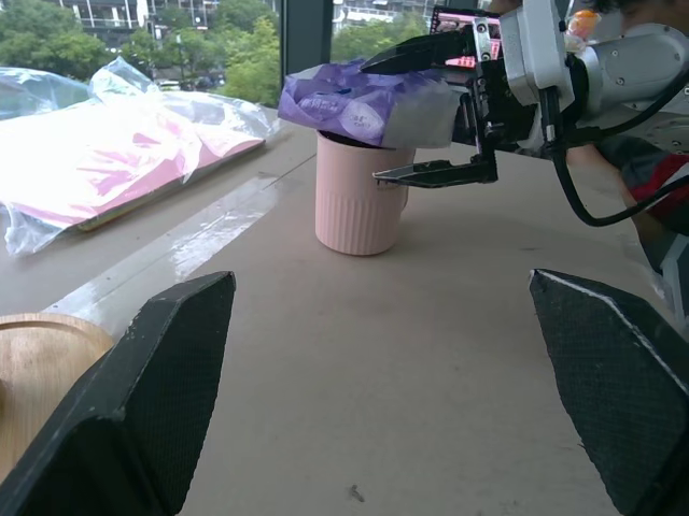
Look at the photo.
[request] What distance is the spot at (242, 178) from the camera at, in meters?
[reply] Measured from the camera, the spot at (242, 178) is 0.515 meters away.
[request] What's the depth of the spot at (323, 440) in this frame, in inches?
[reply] The spot at (323, 440) is at a depth of 8.7 inches.
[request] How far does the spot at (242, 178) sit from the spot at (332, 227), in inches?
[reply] Measured in 3D, the distance from the spot at (332, 227) to the spot at (242, 178) is 7.9 inches.
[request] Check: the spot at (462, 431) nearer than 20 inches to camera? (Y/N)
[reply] Y
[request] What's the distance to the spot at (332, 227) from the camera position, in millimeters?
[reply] The spot at (332, 227) appears at a camera distance of 367 millimeters.
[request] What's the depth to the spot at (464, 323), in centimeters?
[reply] In this image, the depth of the spot at (464, 323) is roughly 31.2 centimeters.
